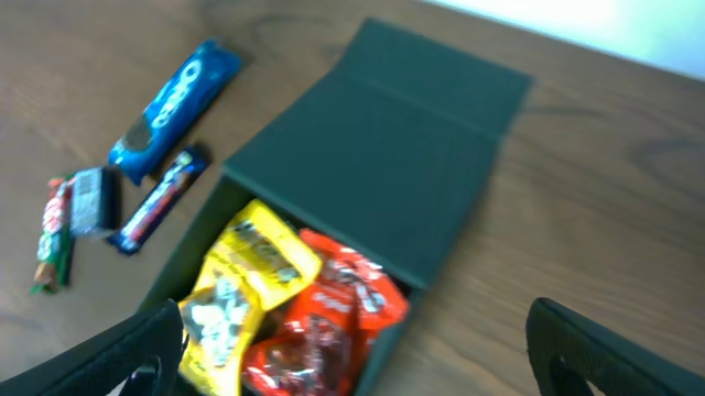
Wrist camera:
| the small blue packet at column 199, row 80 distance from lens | 15.7 in |
